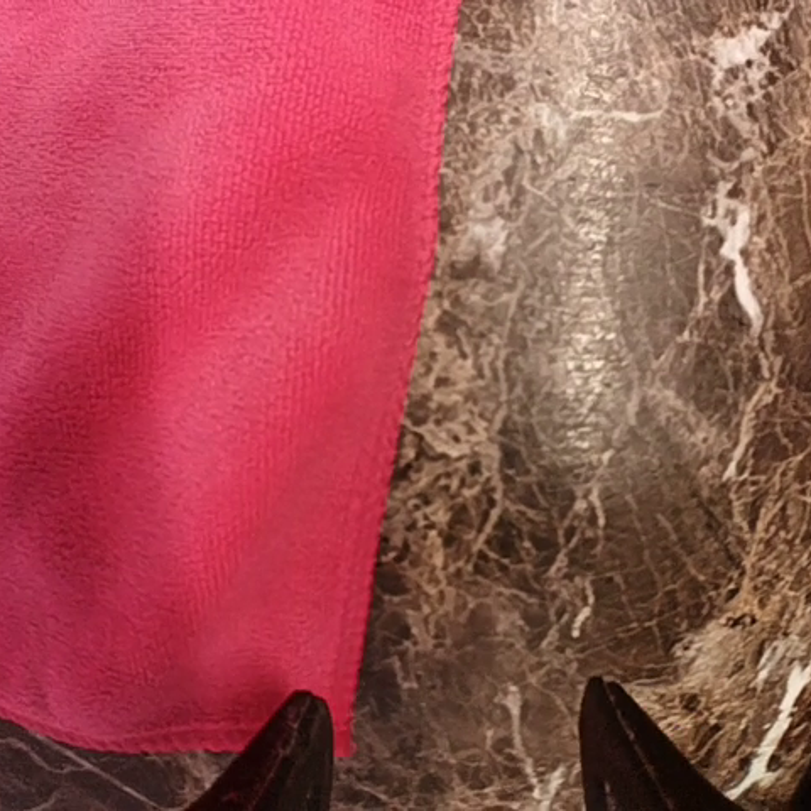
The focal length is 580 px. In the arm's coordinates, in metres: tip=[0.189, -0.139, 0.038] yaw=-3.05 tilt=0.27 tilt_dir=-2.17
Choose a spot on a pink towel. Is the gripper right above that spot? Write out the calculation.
Pink towel: pixel (178, 195)
Going straight down, the gripper lands at: (434, 633)
Offset right in the picture: about -0.041 m
Offset up in the picture: about 0.089 m
Picture right, in the arm's axes = (cos(yaw), sin(yaw)) = (cos(-3.05), sin(-3.05)) = (-0.996, -0.091)
Picture up, in the arm's axes = (-sin(yaw), cos(yaw)) = (0.091, -0.996)
Move = offset right * picture right + offset up * picture up = -0.041 * (-0.996, -0.091) + 0.089 * (0.091, -0.996) = (0.049, -0.085) m
New position = tip + move = (0.189, -0.139) + (0.049, -0.085) = (0.238, -0.224) m
Distance to move = sqrt(0.049^2 + (-0.085)^2) = 0.098 m
Lined up (within 0.02 m)? 0.098 >= 0.02, so no
